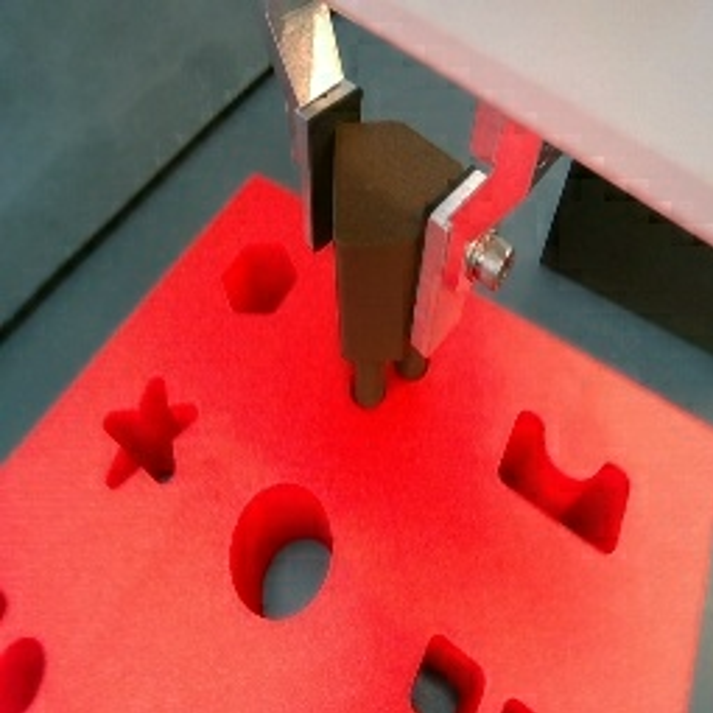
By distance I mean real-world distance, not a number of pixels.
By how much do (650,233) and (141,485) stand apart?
0.247 m

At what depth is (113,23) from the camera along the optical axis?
0.979 ft

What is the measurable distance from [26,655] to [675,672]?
20.6cm

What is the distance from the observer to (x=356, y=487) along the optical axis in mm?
157

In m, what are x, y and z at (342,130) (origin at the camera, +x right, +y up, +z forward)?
(-0.004, 0.052, 0.133)

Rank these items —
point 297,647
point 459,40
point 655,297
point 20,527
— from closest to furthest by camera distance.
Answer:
point 459,40 < point 297,647 < point 20,527 < point 655,297

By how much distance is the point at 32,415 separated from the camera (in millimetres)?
236

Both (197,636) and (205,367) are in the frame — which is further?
(205,367)

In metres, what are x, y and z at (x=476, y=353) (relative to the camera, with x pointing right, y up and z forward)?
(0.049, 0.001, 0.179)

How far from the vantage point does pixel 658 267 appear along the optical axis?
225mm

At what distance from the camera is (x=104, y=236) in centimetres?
29.6

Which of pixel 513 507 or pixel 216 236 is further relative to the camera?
pixel 216 236

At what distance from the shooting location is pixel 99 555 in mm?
151

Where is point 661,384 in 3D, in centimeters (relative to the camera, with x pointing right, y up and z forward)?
(15.6, -1.1, 22.4)

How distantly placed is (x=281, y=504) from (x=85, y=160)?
239mm

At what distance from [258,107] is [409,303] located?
0.285 m

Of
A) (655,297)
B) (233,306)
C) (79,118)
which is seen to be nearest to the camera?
(233,306)

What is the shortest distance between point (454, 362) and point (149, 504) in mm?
123

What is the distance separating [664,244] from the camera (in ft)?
0.712

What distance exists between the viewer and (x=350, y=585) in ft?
0.468

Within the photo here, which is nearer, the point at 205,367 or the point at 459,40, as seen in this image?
the point at 459,40

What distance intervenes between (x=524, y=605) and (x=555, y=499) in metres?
0.040

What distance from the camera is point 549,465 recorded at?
0.524ft
